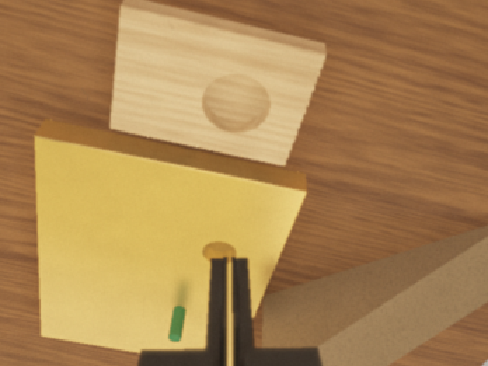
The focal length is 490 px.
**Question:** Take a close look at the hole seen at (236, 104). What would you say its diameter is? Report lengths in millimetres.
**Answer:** about 27 mm

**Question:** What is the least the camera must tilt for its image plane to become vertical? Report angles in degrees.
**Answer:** about 49°

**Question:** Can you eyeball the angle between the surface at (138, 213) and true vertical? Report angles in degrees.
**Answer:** about 90°

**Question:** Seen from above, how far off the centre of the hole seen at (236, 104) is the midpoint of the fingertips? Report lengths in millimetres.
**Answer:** about 3 mm

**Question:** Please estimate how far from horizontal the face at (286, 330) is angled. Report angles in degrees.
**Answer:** about 90°

